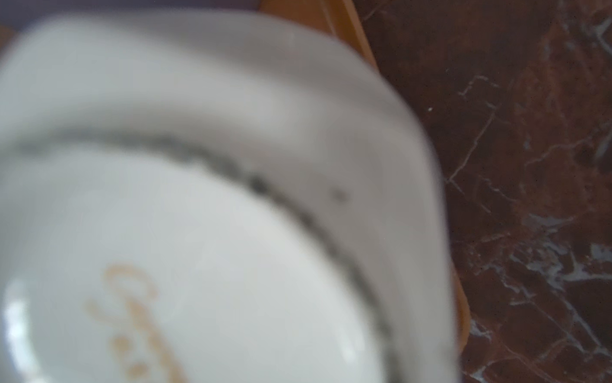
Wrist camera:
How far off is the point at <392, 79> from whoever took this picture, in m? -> About 0.127 metres from the camera.
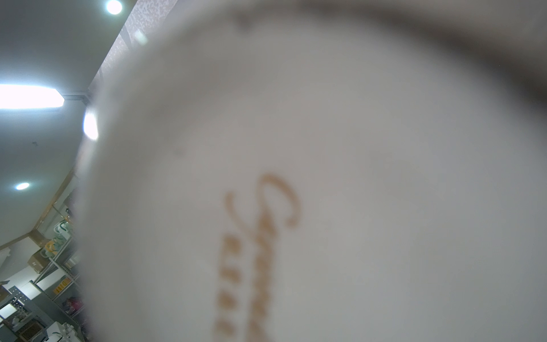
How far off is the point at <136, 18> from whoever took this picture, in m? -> About 0.618 metres from the camera.
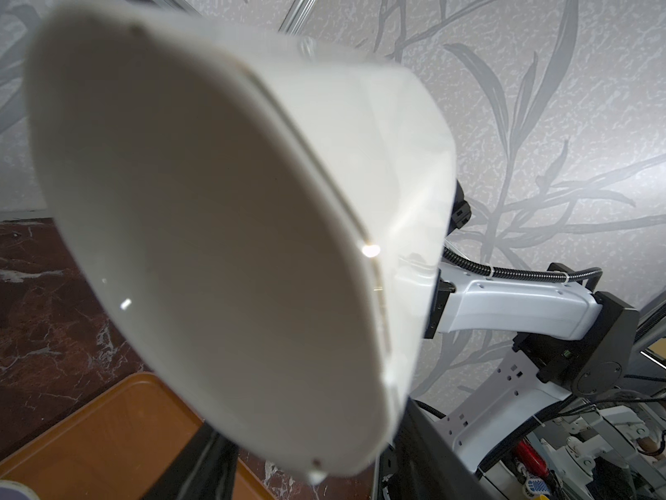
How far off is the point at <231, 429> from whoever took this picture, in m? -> About 0.066 metres from the camera.
